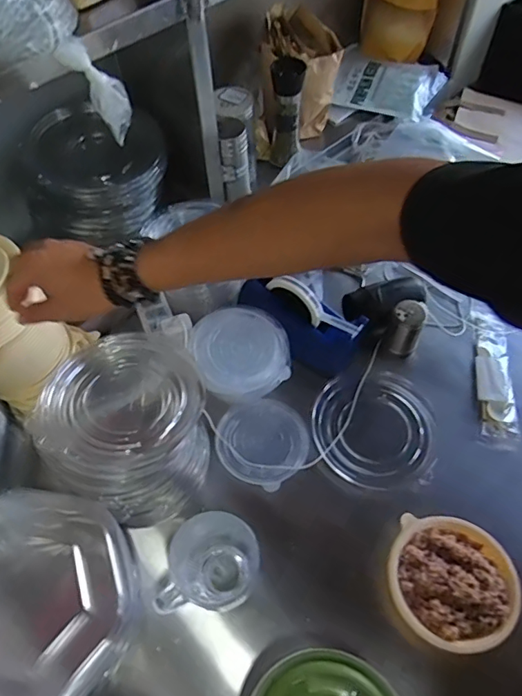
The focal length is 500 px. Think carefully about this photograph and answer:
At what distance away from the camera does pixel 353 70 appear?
1125 millimetres

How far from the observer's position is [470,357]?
83.8 centimetres

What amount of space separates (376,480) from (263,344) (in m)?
0.260

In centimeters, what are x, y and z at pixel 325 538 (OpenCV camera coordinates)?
(10.2, 30.6, 79.9)

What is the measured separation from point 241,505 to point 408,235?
1.997ft

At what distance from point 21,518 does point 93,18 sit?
2.073ft

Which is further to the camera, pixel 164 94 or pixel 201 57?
pixel 164 94

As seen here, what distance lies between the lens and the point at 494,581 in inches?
24.14

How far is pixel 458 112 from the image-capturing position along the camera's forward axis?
1186 millimetres

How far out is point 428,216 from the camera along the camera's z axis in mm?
330

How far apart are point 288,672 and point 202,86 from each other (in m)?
0.764

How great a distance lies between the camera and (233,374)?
0.717m

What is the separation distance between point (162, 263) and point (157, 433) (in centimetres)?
27.4

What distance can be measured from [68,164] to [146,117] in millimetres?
151

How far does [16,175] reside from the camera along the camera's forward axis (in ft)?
2.670

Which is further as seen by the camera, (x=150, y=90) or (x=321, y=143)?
(x=321, y=143)

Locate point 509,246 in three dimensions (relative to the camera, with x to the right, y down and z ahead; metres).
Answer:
(0.150, -0.061, 0.308)

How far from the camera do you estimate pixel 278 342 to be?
749mm

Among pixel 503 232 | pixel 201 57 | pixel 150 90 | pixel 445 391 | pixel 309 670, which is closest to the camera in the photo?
pixel 503 232

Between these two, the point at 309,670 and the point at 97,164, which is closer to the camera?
the point at 309,670

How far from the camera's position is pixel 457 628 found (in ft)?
1.921

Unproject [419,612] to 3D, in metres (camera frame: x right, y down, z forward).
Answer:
(0.189, 0.317, 0.602)

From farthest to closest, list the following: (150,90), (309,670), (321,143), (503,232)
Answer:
1. (321,143)
2. (150,90)
3. (309,670)
4. (503,232)
